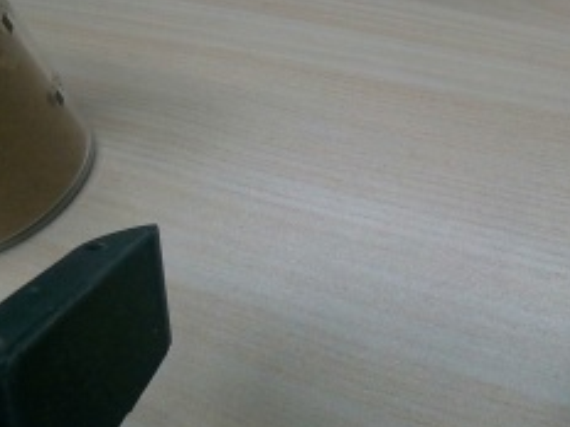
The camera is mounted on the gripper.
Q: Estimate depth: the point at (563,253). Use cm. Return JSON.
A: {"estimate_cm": 14.9}
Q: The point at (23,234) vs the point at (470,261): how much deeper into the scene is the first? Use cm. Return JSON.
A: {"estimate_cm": 3.4}
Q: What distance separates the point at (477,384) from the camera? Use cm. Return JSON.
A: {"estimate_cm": 13.2}
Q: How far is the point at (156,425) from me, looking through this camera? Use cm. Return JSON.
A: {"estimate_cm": 14.3}
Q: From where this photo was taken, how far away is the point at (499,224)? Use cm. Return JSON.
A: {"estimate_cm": 15.9}
